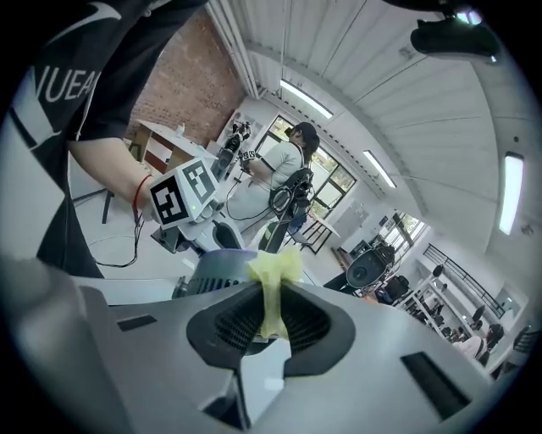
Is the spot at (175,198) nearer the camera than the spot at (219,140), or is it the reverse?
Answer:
the spot at (175,198)
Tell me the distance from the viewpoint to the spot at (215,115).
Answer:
8 feet
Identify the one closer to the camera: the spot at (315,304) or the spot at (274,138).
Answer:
the spot at (315,304)
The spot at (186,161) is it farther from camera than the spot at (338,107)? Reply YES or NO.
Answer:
NO
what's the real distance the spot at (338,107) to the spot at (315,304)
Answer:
11 feet
